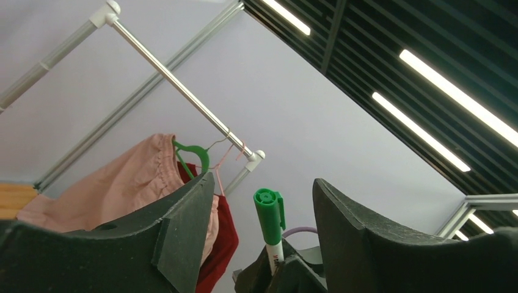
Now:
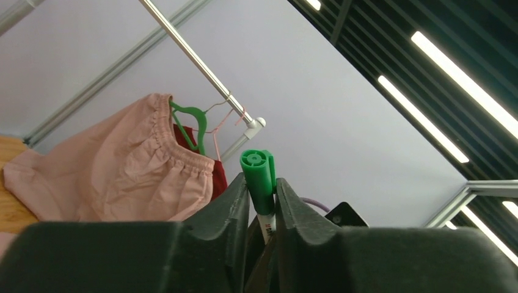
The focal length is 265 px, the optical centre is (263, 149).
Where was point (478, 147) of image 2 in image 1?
[478, 155]
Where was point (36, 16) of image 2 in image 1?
[48, 74]
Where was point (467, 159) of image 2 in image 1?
[469, 168]
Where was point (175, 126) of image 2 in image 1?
[178, 164]
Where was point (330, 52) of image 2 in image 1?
[321, 82]
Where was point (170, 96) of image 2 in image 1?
[172, 136]
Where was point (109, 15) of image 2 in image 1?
[113, 65]
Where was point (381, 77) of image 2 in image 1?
[375, 93]
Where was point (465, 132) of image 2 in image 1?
[463, 141]
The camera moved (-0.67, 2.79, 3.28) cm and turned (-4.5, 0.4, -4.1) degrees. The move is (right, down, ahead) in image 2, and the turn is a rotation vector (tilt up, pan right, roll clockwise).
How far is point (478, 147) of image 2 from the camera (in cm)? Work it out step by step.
In image 1: (478, 155)
Lens distortion: small
Corrected for the turn = (478, 155) rotated by (4.5, -0.4, 4.1) degrees = (475, 149)
Parallax in x = 475 − 478 = -3 px, too small to triangulate
Depth by eye ≈ 220.9 cm
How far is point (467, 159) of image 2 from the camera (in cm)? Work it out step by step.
In image 1: (469, 168)
Lens distortion: small
Corrected for the turn = (469, 168) rotated by (4.5, -0.4, 4.1) degrees = (464, 162)
Parallax in x = 464 − 467 = -3 px, too small to triangulate
Depth by eye ≈ 242.8 cm
